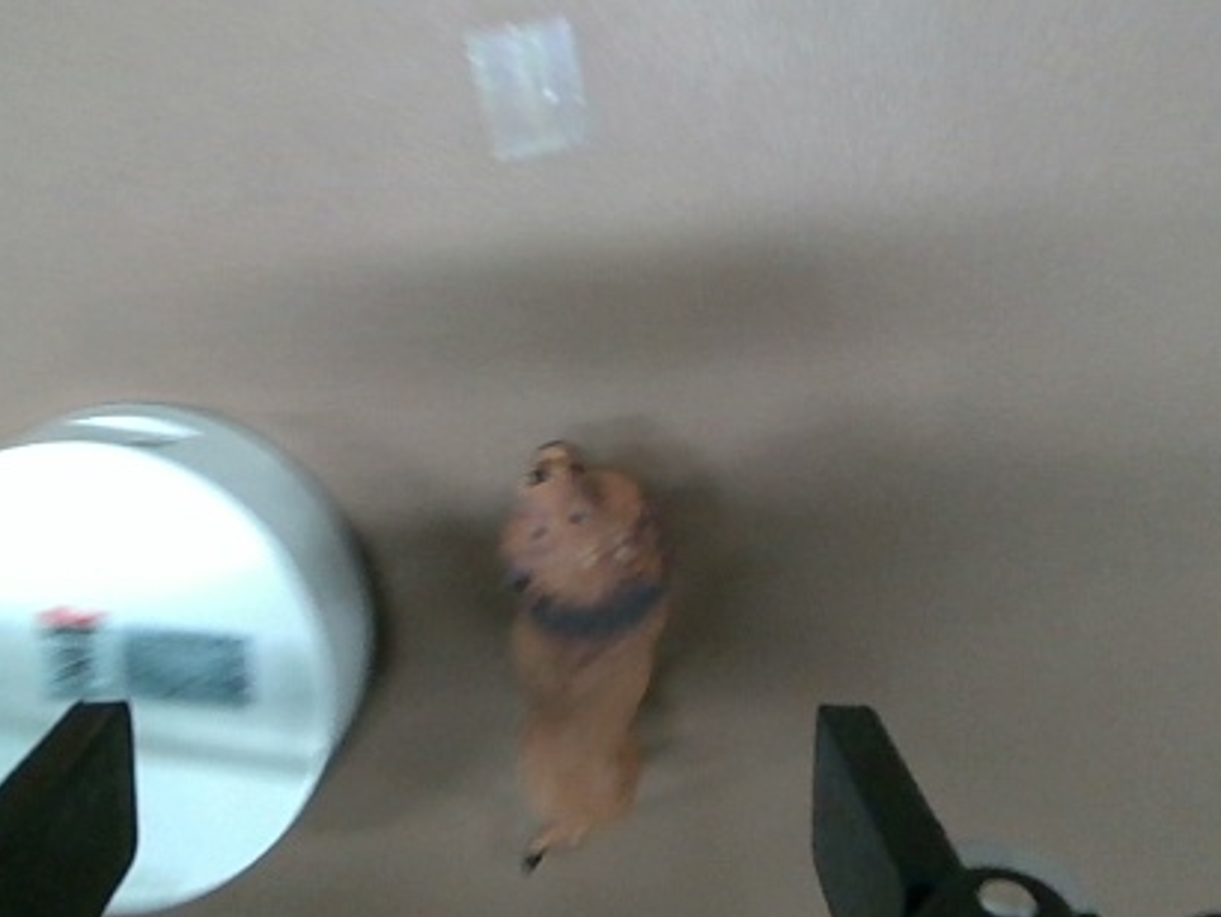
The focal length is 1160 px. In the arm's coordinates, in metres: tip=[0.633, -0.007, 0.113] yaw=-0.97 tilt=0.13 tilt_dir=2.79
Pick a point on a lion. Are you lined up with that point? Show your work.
Lion: pixel (591, 650)
Spot straight below the gripper: (526, 585)
Gap right in the picture ≈ 0.012 m
Gap up in the picture ≈ -0.016 m
Picture right, in the arm's axes = (cos(yaw), sin(yaw)) = (cos(-0.97), sin(-0.97)) = (0.565, -0.825)
Picture up, in the arm's axes = (-sin(yaw), cos(yaw)) = (0.825, 0.565)
Move = gap right × picture right + gap up × picture up = 0.012 × (0.565, -0.825) + (-0.016) × (0.825, 0.565) = (-0.006, -0.019) m
Goal = tip + move = (0.633, -0.007) + (-0.006, -0.019) = (0.627, -0.026) m
Distance to move = √((-0.006)² + (-0.019)²) = 0.01992 m
Lined up (within 0.02 m)? 0.01992 < 0.02, so yes
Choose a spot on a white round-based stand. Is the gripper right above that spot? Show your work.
White round-based stand: pixel (111, 644)
Spot straight below the gripper: (526, 585)
Gap right in the picture ≈ -0.105 m
Gap up in the picture ≈ -0.036 m
Picture right, in the arm's axes = (cos(yaw), sin(yaw)) = (cos(-0.97), sin(-0.97)) = (0.565, -0.825)
Picture up, in the arm's axes = (-sin(yaw), cos(yaw)) = (0.825, 0.565)
Move = gap right × picture right + gap up × picture up = -0.105 × (0.565, -0.825) + (-0.036) × (0.825, 0.565) = (-0.089, 0.066) m
Goal = tip + move = (0.633, -0.007) + (-0.089, 0.066) = (0.544, 0.059) m
Distance to move = √((-0.089)² + 0.066²) = 0.111 m
Lined up (within 0.02 m)? 0.111 ≥ 0.02, so no
